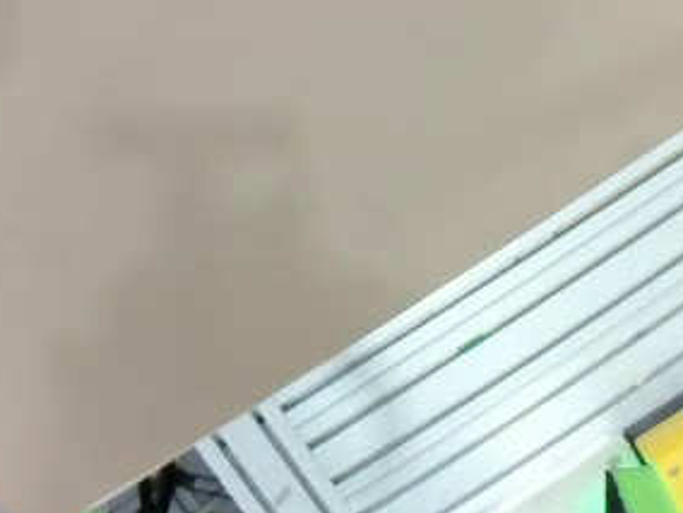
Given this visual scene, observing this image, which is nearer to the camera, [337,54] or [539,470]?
[337,54]

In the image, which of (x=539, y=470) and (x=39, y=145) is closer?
(x=39, y=145)

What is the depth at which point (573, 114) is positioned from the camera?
0.396 metres

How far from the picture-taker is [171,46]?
37.5 cm

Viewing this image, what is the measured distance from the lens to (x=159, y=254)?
38.8cm

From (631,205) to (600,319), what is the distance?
0.254 feet

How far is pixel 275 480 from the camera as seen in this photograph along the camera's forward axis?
0.557m

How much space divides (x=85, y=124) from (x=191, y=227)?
2.63 inches

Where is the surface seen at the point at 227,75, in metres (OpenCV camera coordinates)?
(-0.051, -0.080, 0.379)

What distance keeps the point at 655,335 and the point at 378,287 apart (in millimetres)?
259

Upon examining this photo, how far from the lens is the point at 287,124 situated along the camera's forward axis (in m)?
0.385

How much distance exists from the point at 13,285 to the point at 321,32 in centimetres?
18.1

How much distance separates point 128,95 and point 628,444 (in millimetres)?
405

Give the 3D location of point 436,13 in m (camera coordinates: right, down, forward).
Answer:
(0.043, -0.110, 0.383)

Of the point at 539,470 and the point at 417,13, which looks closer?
the point at 417,13

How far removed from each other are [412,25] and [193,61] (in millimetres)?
99

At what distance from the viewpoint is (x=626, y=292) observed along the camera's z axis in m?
0.559

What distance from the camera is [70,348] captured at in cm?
39.1

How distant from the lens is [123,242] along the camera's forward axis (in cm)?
38.6

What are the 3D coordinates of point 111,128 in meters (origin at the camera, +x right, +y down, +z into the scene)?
(-0.102, -0.057, 0.378)

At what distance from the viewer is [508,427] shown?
1.853 feet
